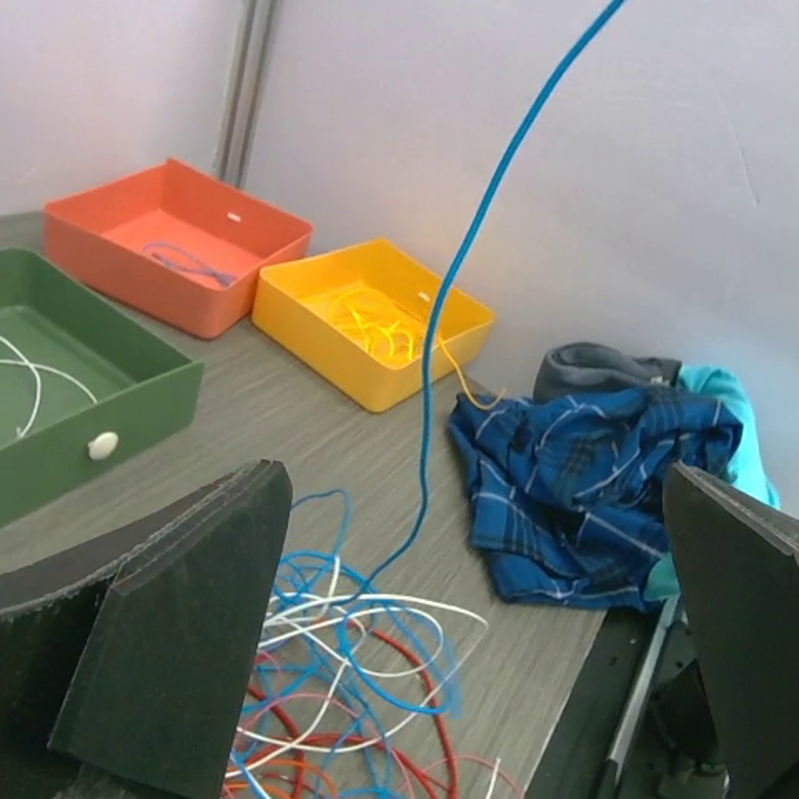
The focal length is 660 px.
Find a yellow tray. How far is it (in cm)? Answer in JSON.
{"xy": [347, 308], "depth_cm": 74.8}
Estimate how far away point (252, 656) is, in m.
0.127
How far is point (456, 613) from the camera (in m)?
0.494
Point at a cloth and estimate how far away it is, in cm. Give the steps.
Position in the image: (568, 470)
Edge pixels: (593, 392), (603, 607)
Apparent size = √((603 - 593)² + (607 - 392)²) = 215 px
True size ≈ 19.3 cm
Distance from the camera = focal length × true size / apparent size = 660 × 19.3 / 215 = 59.2 cm
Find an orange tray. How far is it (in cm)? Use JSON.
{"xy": [165, 240], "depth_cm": 72.4}
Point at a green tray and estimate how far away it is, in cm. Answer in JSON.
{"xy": [14, 295], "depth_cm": 54.5}
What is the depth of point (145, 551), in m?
0.092
